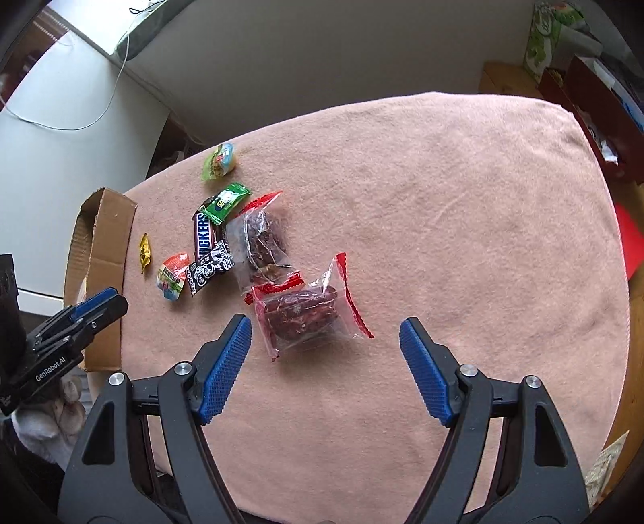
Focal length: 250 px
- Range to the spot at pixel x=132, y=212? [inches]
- Estimated at 11.1 inches.
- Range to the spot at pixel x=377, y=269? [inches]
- Estimated at 6.5 inches.
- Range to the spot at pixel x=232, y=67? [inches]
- Estimated at 19.1 inches.
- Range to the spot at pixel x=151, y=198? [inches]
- Estimated at 10.9 inches.
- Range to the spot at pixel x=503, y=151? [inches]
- Estimated at 5.9 inches.
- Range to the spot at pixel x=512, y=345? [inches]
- Estimated at 4.8 inches.
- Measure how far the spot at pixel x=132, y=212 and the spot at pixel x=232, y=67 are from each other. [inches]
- Approximately 19.0 inches.
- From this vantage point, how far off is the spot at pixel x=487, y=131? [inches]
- Depth: 6.2 inches.
